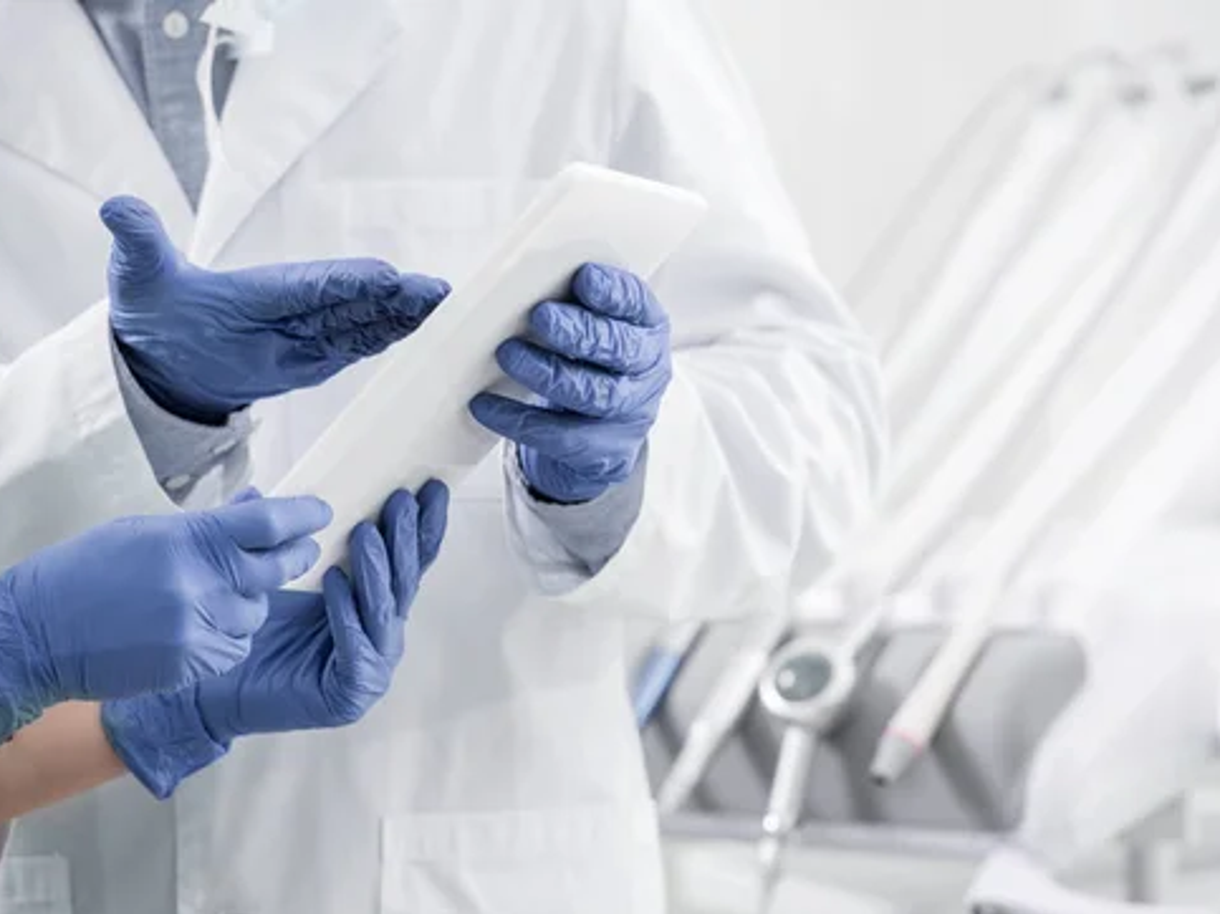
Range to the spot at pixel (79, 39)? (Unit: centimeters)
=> Approx. 160.9 cm
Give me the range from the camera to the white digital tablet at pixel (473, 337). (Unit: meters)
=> Approx. 1.343 m
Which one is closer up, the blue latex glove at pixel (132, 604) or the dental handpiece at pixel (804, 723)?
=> The blue latex glove
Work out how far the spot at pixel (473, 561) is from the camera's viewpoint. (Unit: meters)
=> Approx. 1.579 m
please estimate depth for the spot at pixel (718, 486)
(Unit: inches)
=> Approx. 61.2 in
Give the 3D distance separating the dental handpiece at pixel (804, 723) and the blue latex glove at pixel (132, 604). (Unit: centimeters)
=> Approx. 76.6 cm
